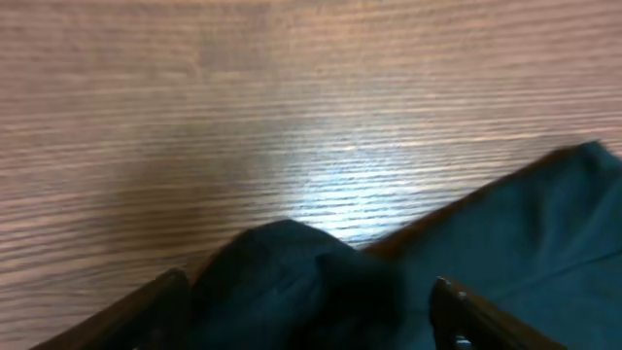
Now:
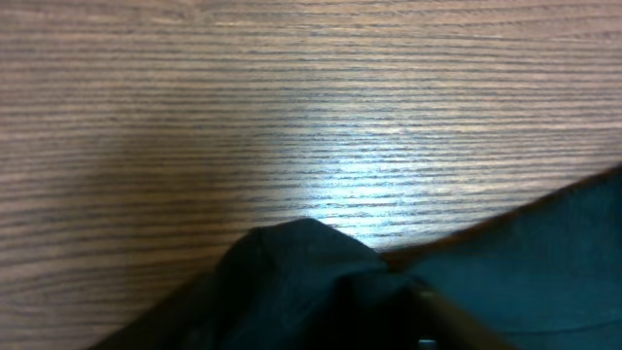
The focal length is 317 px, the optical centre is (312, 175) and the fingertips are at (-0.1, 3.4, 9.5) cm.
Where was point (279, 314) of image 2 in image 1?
[270, 288]
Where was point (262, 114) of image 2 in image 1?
[249, 141]
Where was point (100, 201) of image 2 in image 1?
[130, 211]
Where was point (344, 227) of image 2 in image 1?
[313, 223]
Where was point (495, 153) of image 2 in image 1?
[428, 161]
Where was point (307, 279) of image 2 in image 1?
[291, 264]
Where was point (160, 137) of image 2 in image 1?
[173, 162]
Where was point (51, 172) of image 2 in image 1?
[94, 191]
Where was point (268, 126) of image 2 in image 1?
[254, 150]
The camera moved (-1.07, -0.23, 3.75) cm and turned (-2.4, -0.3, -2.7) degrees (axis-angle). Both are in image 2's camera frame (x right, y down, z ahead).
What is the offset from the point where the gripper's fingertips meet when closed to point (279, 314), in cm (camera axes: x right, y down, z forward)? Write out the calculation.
In image 1: (270, 288)
Lens distortion: small
Corrected for the turn = (270, 288) rotated by (2.4, 0.3, 2.7) degrees = (267, 271)
Shift in y = 271 - 314 = -43 px
Pixels from centre = 271 - 175 = 96 px
Depth = (focal length · move down - pixels from centre · move ahead) / shift = (317 · (-0.23) - 96 · 3.75) / (-43) = (-72.91 - 360) / (-43) = -432.91 / (-43) = 10.1 cm
Right of the camera = (x - centre x) · depth / focal length = (279 - 312) · 10.1 / 317 = -1.1 cm
Down from the camera = (y - centre y) · depth / focal length = (314 - 175) · 10.1 / 317 = 4.4 cm
From the fingertips = (right, down, depth) - fingertips = (-1.1, 4.4, 10.1) - (-0.1, 3.4, 9.5) = (-1.0, 1.0, 0.6) cm
If I closed now, would that point be between the fingertips? maybe
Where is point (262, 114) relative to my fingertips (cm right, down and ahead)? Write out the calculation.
In image 1: (249, 141)
Lens distortion: small
Corrected for the turn = (249, 141) rotated by (2.4, 0.3, 2.7) degrees = (252, 125)
Shift in y = 125 - 114 = 11 px
Pixels from centre = 125 - 175 = -50 px
Depth = (focal length · move down - pixels from centre · move ahead) / shift = (317 · (-0.23) - (-50) · 3.75) / 11 = (-72.91 - (-187.5)) / 11 = 114.59 / 11 = 10.4 cm
Right of the camera = (x - centre x) · depth / focal length = (262 - 312) · 10.4 / 317 = -1.6 cm
Down from the camera = (y - centre y) · depth / focal length = (114 - 175) · 10.4 / 317 = -2.0 cm
From the fingertips = (right, down, depth) - fingertips = (-1.6, -2.0, 10.4) - (-0.1, 3.4, 9.5) = (-1.5, -5.4, 0.9) cm
If I closed now, would that point be between the fingertips? no
